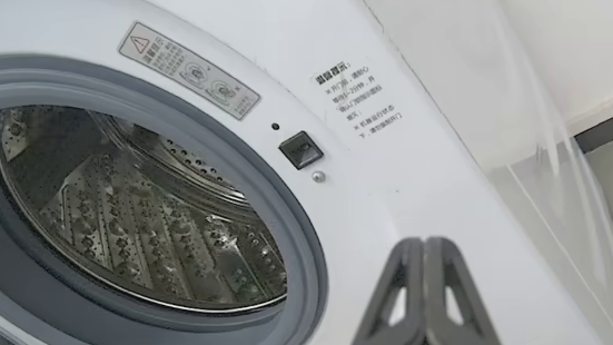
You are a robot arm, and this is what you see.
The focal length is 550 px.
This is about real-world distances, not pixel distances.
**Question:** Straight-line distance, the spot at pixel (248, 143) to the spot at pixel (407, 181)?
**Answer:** 11.1 centimetres

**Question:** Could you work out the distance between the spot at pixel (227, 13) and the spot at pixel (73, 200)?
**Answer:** 46.1 centimetres

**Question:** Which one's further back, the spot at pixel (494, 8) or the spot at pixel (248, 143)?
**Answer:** The spot at pixel (494, 8)

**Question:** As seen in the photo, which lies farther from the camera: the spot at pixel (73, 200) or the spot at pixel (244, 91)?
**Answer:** The spot at pixel (73, 200)

